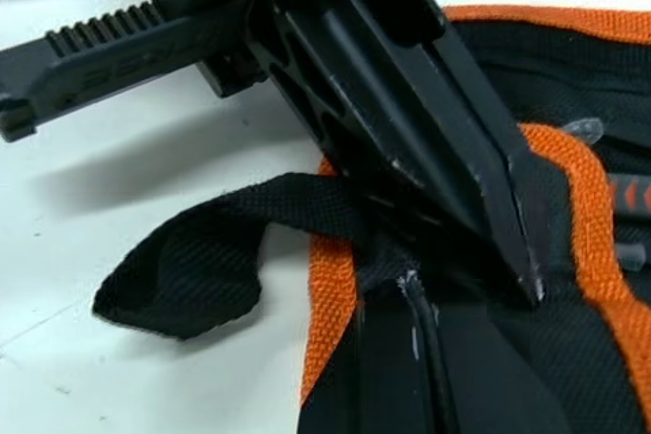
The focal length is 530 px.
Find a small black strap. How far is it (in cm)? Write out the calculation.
Location: (193, 271)
Edges: (113, 323), (343, 185)
Apparent size = sqrt((343 - 113)**2 + (323 - 185)**2) = 268 px
Actual size ~ 5.0 cm
Distance = focal length * actual size / apparent size = 530 * 5.0 / 268 = 9.9 cm
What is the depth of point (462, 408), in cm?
6.2
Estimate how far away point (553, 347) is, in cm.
9.3
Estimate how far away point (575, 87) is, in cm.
13.3
